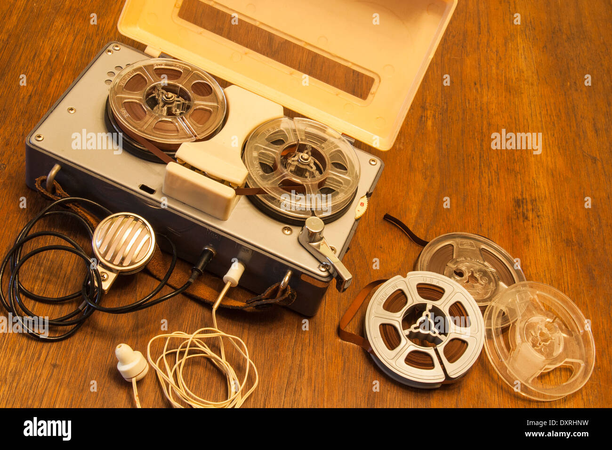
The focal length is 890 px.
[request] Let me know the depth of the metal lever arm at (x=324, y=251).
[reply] 565 millimeters.
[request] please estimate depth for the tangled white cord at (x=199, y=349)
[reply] 580 millimeters.
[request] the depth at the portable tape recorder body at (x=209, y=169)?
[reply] 568 millimeters.
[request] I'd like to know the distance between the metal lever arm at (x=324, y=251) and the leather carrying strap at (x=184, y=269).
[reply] 105 millimeters.
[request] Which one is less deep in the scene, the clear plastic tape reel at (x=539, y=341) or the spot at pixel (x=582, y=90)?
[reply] The clear plastic tape reel at (x=539, y=341).
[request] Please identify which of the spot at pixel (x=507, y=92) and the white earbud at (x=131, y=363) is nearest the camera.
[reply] The white earbud at (x=131, y=363).
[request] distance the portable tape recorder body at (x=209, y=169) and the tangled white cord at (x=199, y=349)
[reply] 117 millimeters.
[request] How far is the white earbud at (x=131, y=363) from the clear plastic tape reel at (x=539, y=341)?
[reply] 273 millimeters.
